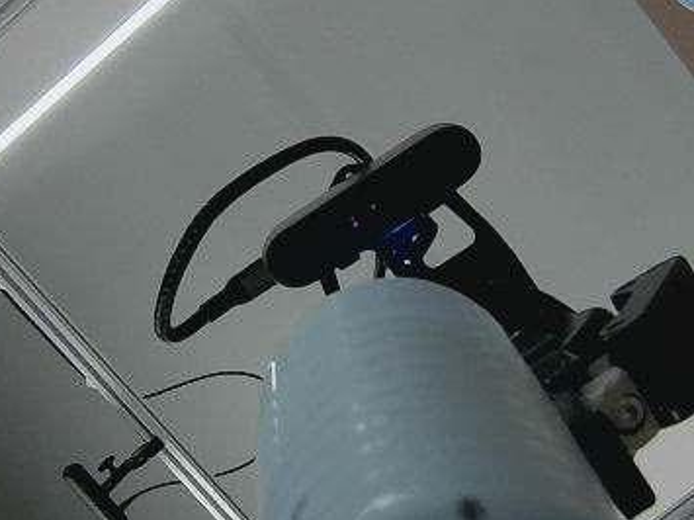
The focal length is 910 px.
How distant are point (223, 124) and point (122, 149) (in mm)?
294

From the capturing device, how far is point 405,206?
0.321 metres

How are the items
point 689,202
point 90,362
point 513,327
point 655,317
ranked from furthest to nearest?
1. point 689,202
2. point 90,362
3. point 513,327
4. point 655,317

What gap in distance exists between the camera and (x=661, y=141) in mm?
2453

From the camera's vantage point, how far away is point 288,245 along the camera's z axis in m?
0.318

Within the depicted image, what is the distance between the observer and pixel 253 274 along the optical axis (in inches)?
13.24

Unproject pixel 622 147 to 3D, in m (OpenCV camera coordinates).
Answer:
(0.753, -0.307, 2.462)

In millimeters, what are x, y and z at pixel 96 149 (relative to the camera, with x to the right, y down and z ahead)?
(-694, -307, 2570)

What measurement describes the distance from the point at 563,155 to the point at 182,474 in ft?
4.931

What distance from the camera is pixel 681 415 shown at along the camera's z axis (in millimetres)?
227

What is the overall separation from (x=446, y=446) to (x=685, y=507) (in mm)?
1319

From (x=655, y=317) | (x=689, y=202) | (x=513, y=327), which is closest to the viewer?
(x=655, y=317)

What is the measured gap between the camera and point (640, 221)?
2.483 metres

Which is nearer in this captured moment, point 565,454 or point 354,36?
point 565,454

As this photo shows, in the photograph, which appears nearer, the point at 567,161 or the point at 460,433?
the point at 460,433

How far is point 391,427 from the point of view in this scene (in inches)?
5.76

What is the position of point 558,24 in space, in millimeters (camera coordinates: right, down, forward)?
(567, -633, 2434)

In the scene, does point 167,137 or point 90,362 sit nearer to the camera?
point 90,362

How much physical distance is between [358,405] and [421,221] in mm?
172

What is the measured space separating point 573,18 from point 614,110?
0.270 metres

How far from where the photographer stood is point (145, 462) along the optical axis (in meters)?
1.382

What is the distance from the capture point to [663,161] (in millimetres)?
2460

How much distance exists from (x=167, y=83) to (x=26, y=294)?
129.6 cm
